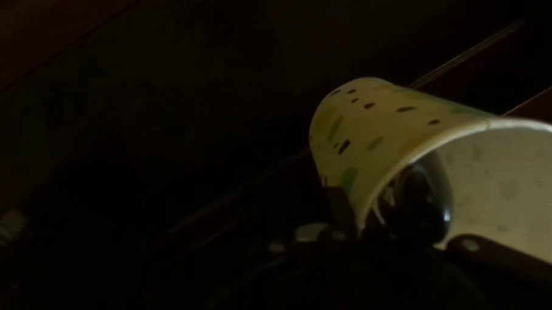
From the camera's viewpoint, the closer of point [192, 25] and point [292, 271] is point [292, 271].
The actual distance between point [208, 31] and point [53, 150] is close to 20.9 cm.
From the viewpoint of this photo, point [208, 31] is 45.0 cm away.
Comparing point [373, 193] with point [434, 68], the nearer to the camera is point [373, 193].
